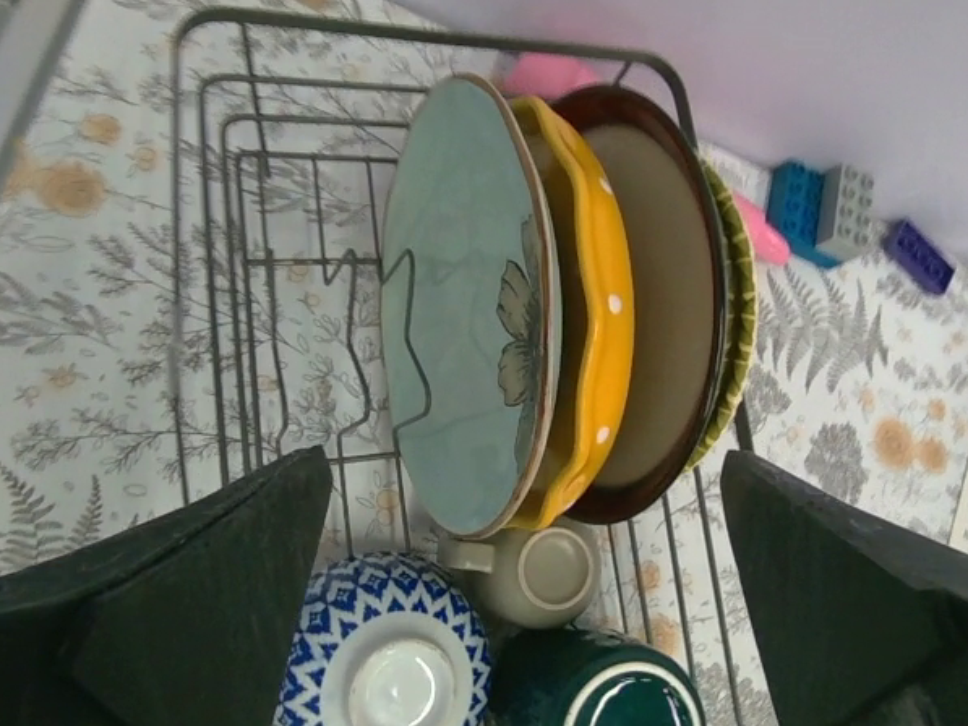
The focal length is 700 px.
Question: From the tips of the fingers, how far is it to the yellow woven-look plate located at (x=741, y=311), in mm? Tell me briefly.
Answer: Looks like 170 mm.

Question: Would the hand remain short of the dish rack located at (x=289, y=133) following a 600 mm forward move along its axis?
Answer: No

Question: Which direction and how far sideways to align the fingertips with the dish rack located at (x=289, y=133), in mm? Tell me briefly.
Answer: About 140 mm to the left, I think.

